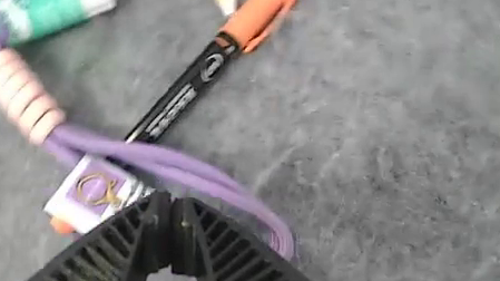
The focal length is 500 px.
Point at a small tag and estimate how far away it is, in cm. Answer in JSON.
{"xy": [98, 187], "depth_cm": 17.8}
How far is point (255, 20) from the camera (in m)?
0.21
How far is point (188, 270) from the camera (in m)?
0.12
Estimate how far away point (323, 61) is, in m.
0.21
